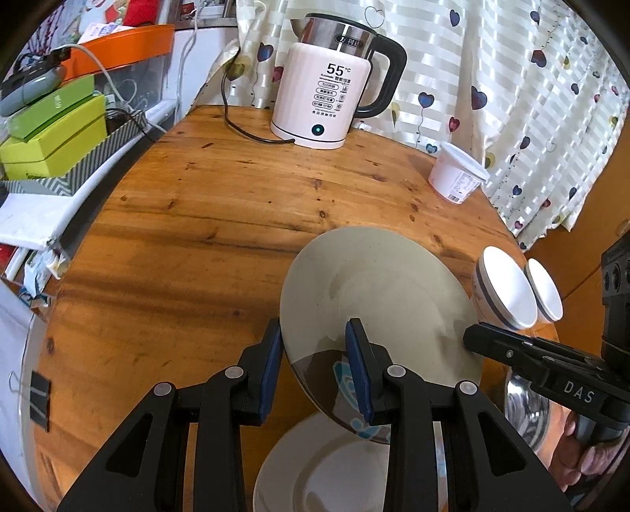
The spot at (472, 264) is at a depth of 12.2 inches.
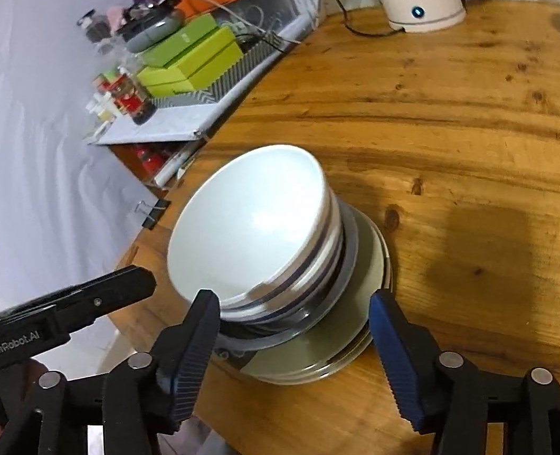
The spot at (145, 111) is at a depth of 29.5 inches.
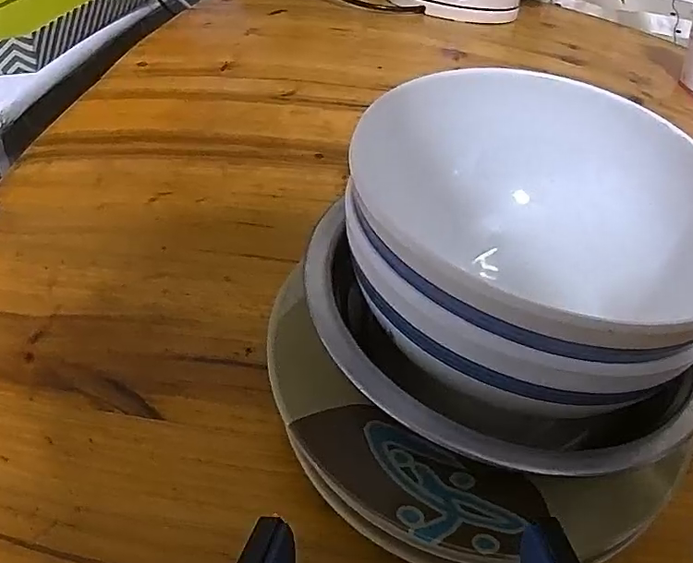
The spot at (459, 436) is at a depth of 4.7 inches.
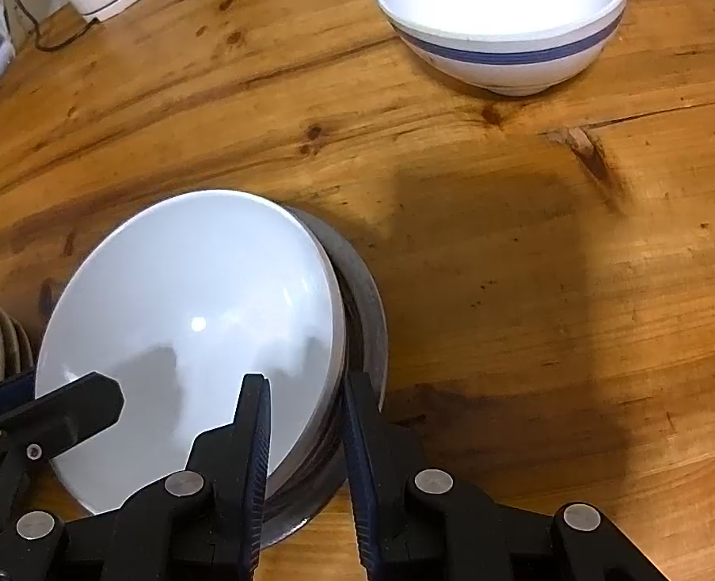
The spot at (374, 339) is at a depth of 5.4 inches.
